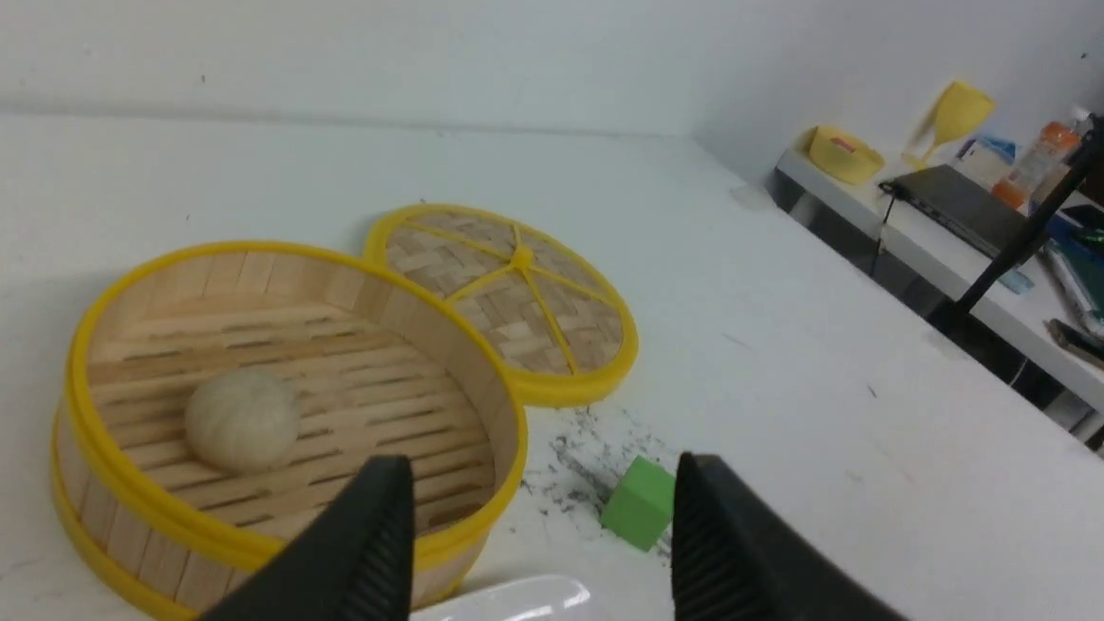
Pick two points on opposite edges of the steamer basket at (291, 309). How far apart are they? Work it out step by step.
Real size ≈ 22.3 cm
Edges: (54, 438), (523, 413)
Size in the image = √((523 − 54)² + (438 − 413)²) = 470 px
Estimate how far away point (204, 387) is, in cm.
40.1
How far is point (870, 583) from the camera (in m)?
0.565
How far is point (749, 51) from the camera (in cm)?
109.3
